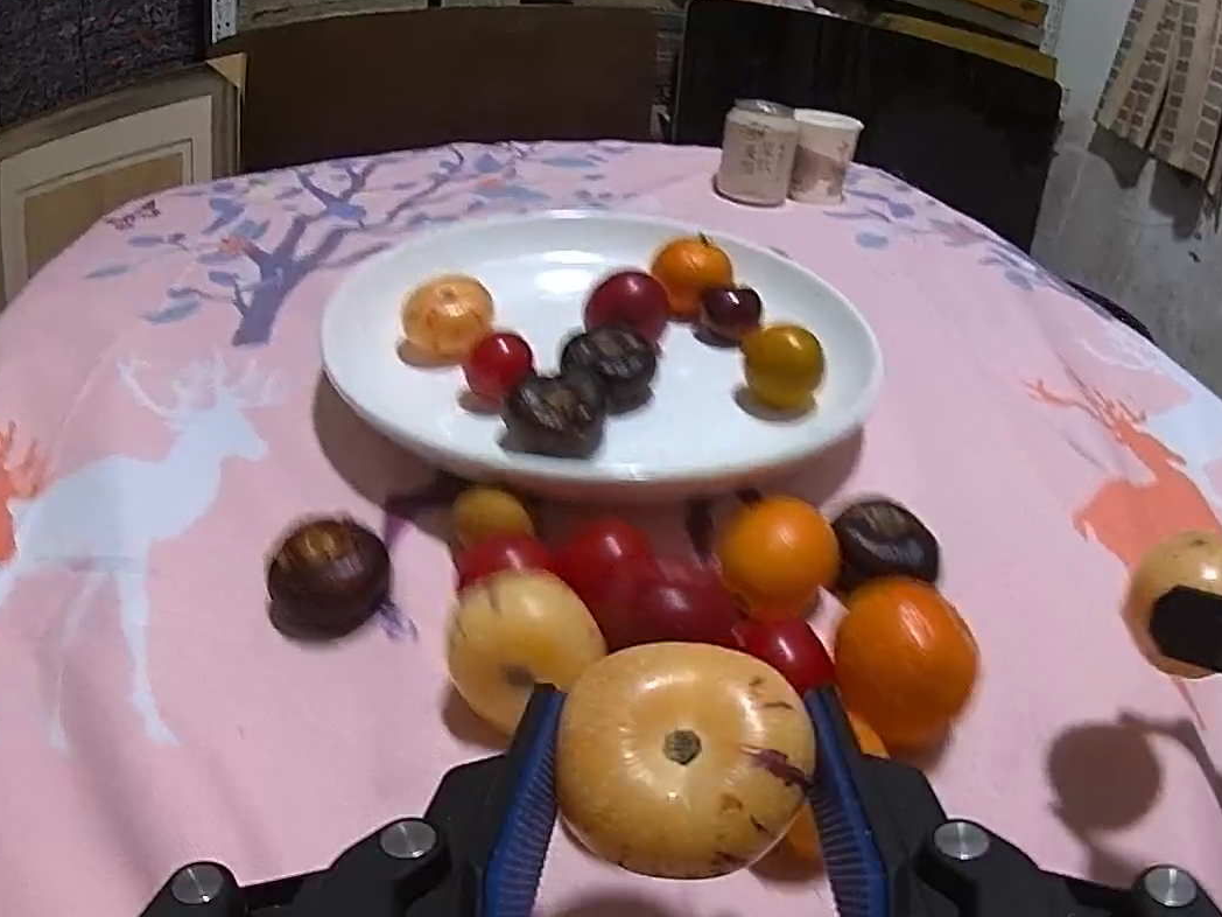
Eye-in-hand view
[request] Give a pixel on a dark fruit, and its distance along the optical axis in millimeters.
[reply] x=330, y=575, 200 millimetres
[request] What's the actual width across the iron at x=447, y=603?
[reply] This photo doesn't show any iron.
